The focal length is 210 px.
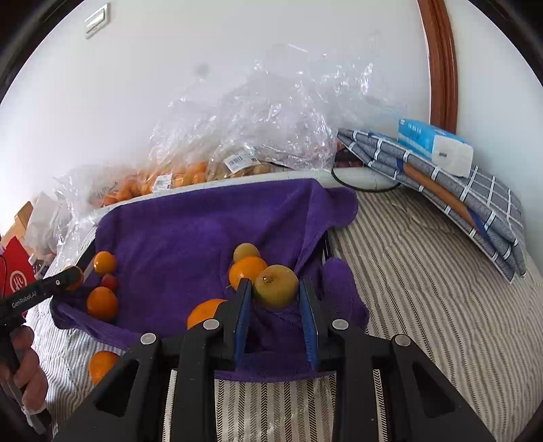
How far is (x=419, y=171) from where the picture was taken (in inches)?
7.79

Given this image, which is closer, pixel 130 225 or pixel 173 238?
pixel 173 238

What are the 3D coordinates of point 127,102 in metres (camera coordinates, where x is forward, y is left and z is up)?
(0.314, 0.333, 0.291)

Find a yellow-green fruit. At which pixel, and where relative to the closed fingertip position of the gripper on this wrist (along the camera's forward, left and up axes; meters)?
[277, 286], offset (-0.015, 0.000, 0.006)

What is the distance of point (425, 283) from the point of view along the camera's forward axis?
15.3cm

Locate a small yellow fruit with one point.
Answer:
[246,252]

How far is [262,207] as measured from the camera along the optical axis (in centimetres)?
24.9

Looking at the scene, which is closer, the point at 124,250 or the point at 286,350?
the point at 286,350

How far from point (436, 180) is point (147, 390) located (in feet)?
0.923

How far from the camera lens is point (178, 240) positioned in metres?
0.240

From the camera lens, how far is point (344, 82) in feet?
0.581

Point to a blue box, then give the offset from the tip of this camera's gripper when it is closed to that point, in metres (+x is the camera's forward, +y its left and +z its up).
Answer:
(434, 146), offset (0.086, -0.225, 0.157)

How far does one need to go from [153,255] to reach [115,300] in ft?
0.255

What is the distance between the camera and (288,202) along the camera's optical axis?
0.234 metres

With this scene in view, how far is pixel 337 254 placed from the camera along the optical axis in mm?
200

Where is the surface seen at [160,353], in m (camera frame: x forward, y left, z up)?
(0.061, 0.044, -0.046)

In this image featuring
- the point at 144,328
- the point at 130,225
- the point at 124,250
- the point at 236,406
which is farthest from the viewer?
the point at 130,225

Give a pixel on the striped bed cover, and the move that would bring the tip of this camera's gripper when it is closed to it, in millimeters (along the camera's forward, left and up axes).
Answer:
(424, 306), offset (7, -126, -27)

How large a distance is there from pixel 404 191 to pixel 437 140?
3.90 inches

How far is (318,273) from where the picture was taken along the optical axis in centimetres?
16.6

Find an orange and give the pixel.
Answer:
[102, 366]

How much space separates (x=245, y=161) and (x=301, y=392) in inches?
12.41
